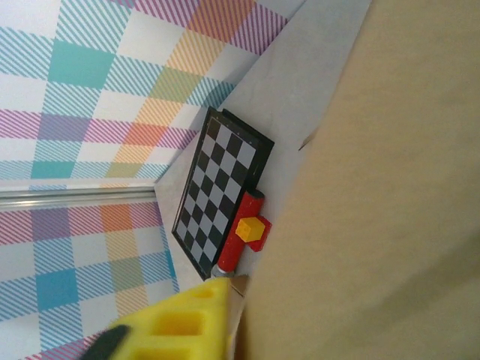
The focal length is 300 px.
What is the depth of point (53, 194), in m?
0.808
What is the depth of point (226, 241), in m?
0.612
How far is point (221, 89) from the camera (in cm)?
64.9
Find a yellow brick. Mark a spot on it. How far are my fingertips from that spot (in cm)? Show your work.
Where the fingertips would meet: at (241, 292), depth ≈ 9.3 cm
Yellow brick: at (250, 228), depth ≈ 53.4 cm
Forward = object depth − fingertip depth = 53.4 − 9.3 = 44.1 cm
Right of the fingertips ≈ 2.4 cm
Down from the fingertips ≈ 5.0 cm
Straight-line distance = √(forward² + right² + down²) = √(44.1² + 2.4² + 5.0²) = 44.4 cm
